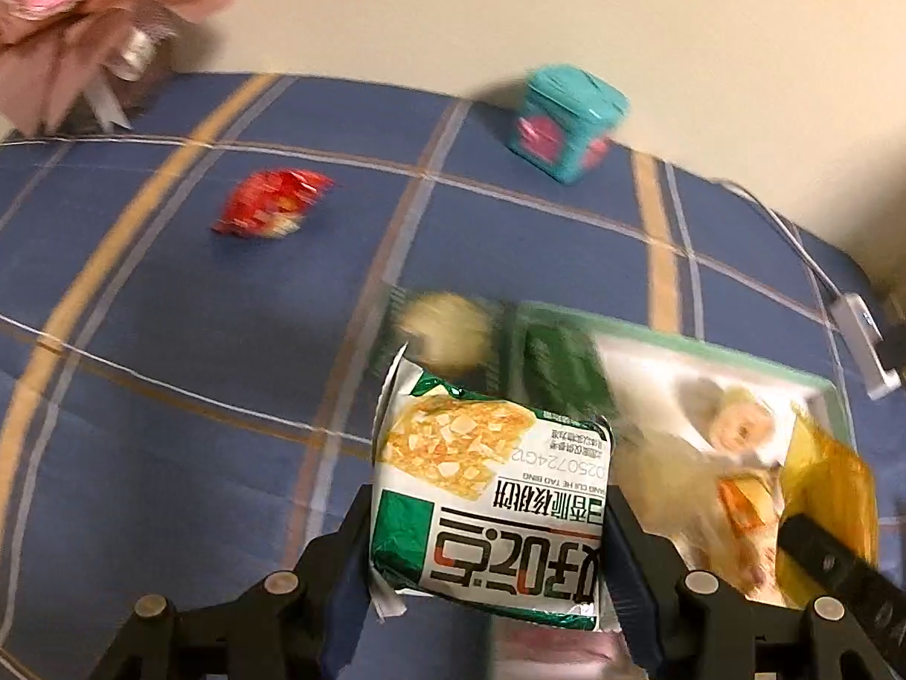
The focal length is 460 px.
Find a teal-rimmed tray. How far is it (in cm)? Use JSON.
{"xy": [712, 355], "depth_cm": 30.3}
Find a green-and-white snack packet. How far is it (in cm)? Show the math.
Position in the image: (492, 501)
Opposite edges: (373, 479), (605, 497)
Span in pixels = √((605 − 373)² + (497 − 479)²) = 233 px
True span ≈ 5.3 cm
Depth = focal length × true span ÷ span in pixels = 460 × 5.3 ÷ 233 = 10.5 cm
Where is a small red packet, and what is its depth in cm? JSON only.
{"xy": [269, 214], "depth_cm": 26.6}
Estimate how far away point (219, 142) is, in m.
0.329
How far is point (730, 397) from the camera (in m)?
0.285
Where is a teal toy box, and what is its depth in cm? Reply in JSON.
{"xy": [567, 121], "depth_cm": 33.3}
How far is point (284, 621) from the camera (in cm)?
6.5
